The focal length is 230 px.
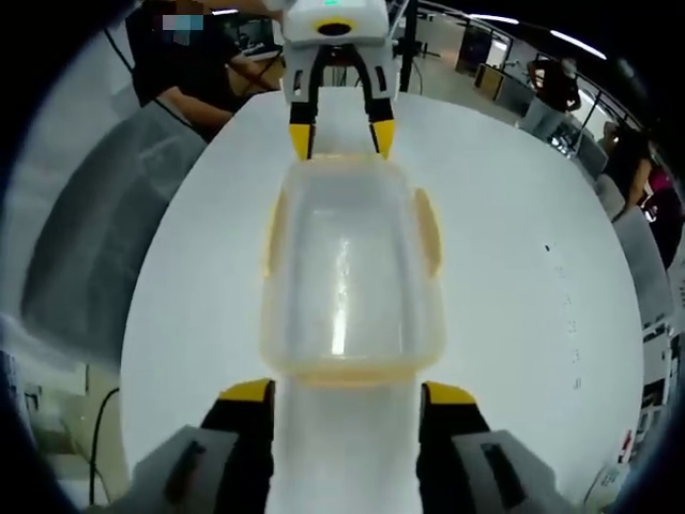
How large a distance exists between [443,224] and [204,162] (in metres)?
0.390

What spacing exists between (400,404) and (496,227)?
0.246 metres

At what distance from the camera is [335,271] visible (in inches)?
8.50

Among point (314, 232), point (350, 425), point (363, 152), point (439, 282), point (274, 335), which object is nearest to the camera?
point (350, 425)

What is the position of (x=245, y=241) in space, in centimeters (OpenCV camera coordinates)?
(-10.8, -3.7, 23.0)

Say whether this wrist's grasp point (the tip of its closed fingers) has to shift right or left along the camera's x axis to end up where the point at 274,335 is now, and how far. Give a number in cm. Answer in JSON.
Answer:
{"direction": "left", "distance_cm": 7.3}

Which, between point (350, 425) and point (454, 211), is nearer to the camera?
point (350, 425)

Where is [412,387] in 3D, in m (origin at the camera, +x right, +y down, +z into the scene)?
(0.060, 0.097, 0.171)

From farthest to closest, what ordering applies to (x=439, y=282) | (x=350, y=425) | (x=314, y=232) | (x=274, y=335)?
1. (x=314, y=232)
2. (x=439, y=282)
3. (x=274, y=335)
4. (x=350, y=425)

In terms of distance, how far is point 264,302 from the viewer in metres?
0.202

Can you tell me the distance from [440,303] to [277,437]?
0.195 metres

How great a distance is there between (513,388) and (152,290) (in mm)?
426

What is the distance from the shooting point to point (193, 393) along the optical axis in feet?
0.526

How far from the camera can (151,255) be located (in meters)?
0.224

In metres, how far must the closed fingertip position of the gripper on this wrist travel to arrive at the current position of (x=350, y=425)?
0.077

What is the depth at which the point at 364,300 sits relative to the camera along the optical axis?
0.204m

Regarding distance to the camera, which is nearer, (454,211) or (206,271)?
(206,271)

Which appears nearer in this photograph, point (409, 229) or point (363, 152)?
point (409, 229)

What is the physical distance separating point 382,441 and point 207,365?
0.174 metres

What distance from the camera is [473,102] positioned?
2.123m

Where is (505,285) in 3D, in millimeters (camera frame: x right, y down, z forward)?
(187, 12, 211)

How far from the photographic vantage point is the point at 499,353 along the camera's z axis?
0.179 meters

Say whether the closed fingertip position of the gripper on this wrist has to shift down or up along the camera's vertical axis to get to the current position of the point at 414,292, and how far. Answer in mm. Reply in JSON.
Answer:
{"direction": "up", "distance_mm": 38}

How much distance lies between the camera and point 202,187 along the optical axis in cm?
27.2

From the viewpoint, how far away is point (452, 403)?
75 millimetres

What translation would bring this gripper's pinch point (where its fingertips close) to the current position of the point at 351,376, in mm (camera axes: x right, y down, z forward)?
(-5, 30, 48)

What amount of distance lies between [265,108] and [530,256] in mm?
583
